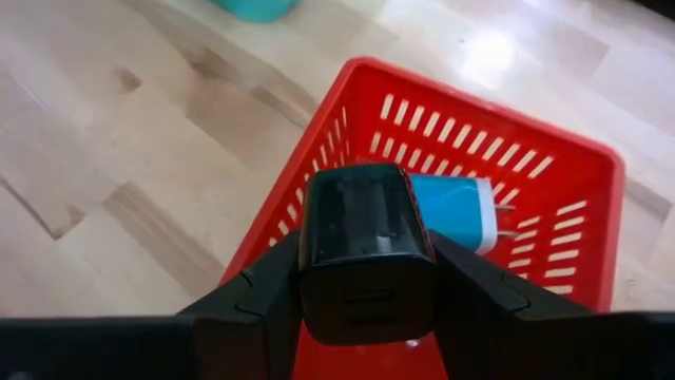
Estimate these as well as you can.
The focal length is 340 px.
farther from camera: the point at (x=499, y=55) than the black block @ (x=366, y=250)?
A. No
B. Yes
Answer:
B
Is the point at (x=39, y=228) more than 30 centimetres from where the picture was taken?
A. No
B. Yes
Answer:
A
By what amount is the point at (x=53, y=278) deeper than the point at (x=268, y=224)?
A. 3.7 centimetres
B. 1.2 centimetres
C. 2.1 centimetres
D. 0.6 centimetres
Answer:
A
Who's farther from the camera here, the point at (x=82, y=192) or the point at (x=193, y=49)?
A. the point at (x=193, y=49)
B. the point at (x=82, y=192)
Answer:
A
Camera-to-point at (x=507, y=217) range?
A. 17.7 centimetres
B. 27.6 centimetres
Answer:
A
